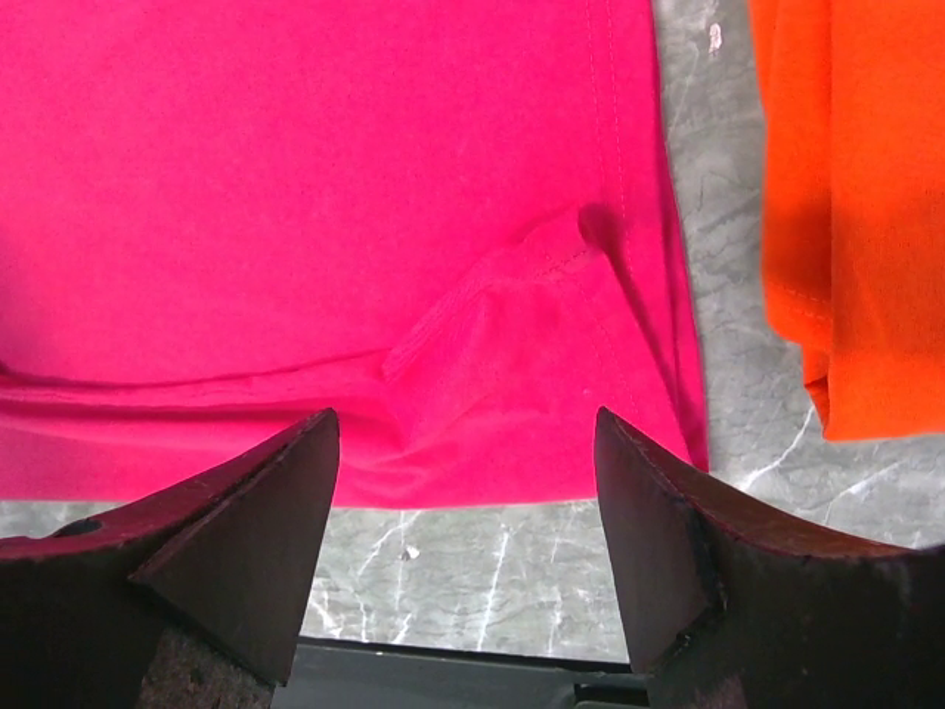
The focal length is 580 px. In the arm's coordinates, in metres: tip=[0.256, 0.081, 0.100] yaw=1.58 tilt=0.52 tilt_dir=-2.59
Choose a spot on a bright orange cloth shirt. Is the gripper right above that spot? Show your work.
Bright orange cloth shirt: pixel (849, 222)
Going straight down, the gripper lands at: (533, 312)
Offset right in the picture ~ 0.090 m
Offset up in the picture ~ 0.046 m
Picture right, in the arm's axes = (cos(yaw), sin(yaw)) = (cos(1.58), sin(1.58)) = (-0.009, 1.000)
Picture up, in the arm's axes = (-sin(yaw), cos(yaw)) = (-1.000, -0.009)
Move = offset right * picture right + offset up * picture up = 0.090 * (-0.009, 1.000) + 0.046 * (-1.000, -0.009) = (-0.047, 0.090) m
Goal = tip + move = (0.256, 0.081) + (-0.047, 0.090) = (0.209, 0.171) m
Distance to move = sqrt((-0.047)**2 + 0.090**2) = 0.102 m
Lined up (within 0.02 m)? 0.102 >= 0.02, so no
